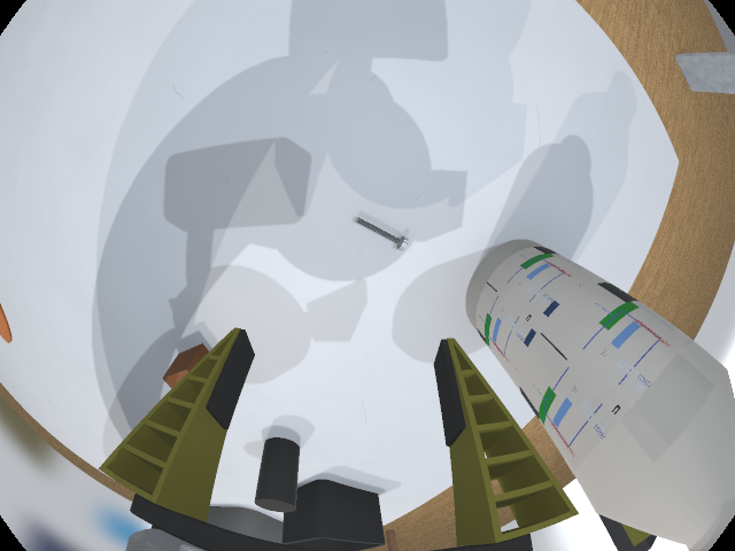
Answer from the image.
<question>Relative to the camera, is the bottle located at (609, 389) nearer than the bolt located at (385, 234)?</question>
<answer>yes</answer>
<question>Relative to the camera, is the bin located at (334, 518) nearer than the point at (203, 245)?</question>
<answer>no</answer>
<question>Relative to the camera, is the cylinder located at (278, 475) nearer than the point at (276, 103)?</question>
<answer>no</answer>
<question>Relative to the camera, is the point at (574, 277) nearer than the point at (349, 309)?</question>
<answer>yes</answer>
